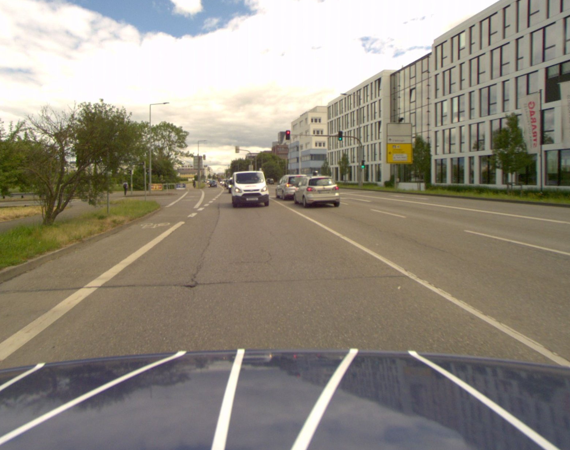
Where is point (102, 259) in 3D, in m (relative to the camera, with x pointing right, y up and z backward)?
(-4.00, -0.76, -6.95)

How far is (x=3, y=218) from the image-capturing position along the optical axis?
11.8 m

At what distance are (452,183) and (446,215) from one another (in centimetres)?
3142

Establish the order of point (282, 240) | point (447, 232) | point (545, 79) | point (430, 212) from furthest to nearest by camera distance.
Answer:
point (545, 79), point (430, 212), point (447, 232), point (282, 240)

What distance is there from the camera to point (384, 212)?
14.8 metres

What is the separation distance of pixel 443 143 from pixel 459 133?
280cm

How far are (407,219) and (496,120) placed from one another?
29.2 meters

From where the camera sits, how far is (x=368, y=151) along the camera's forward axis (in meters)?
60.4

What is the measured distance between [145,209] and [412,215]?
11.9 m

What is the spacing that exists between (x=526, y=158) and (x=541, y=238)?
2199 centimetres

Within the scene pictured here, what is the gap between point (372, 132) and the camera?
58786 millimetres

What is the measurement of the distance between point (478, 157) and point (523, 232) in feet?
105

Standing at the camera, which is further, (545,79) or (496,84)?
(496,84)

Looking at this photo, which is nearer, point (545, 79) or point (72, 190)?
point (72, 190)

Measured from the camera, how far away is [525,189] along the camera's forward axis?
3305cm

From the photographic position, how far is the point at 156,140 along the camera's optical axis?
211ft

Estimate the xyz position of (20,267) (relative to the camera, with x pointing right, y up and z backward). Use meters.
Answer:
(-4.86, -0.79, -5.65)

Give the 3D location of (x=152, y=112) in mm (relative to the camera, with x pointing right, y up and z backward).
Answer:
(-15206, 12655, -34817)

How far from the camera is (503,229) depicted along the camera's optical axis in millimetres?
10280

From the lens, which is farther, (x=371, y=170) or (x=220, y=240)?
(x=371, y=170)

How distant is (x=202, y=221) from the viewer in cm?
1301

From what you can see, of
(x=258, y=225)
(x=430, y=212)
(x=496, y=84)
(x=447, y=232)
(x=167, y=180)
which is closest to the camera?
(x=447, y=232)

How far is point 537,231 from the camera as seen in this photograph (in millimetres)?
9885
